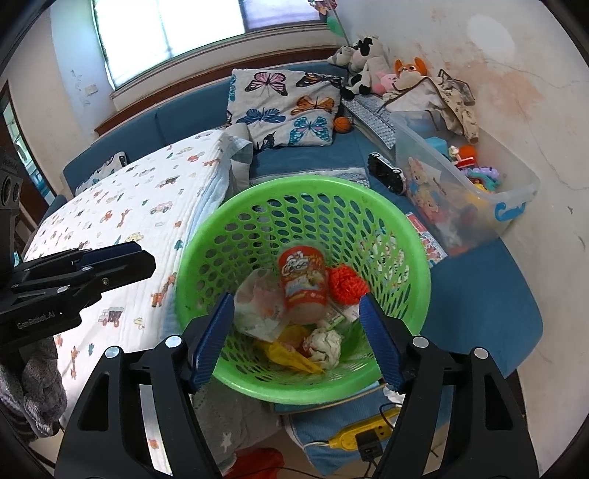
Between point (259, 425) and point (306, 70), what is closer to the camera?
point (259, 425)

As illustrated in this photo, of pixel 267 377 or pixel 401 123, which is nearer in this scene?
pixel 267 377

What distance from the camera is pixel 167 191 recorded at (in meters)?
0.37

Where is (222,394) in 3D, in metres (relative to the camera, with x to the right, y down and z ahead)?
(-0.084, 0.178, 0.202)

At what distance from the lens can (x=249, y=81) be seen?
0.94m

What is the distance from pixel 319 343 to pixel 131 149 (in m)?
1.55

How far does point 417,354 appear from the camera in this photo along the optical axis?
2.59 inches

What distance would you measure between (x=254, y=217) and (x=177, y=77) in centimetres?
195.5

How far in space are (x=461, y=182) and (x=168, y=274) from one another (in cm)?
52.5

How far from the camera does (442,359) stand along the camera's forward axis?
61mm

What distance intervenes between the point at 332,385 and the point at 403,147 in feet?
2.17

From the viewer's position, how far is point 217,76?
1158mm

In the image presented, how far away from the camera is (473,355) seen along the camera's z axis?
58 millimetres

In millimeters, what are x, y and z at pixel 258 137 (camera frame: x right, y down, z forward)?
(-185, -486, 1014)

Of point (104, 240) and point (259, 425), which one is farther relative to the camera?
point (104, 240)

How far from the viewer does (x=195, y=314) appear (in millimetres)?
215

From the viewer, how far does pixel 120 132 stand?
1.02 m

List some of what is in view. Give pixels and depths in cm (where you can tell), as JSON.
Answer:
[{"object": "clear toy bin", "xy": [464, 192]}, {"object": "butterfly pillow", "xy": [284, 109], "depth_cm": 99.8}, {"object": "yellow power strip", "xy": [346, 439]}, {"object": "crumpled clear wrapper", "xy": [258, 310]}, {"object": "white quilt", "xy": [129, 217], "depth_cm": 34.4}, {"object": "yellow wrapper", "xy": [291, 354], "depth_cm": 26.4}]
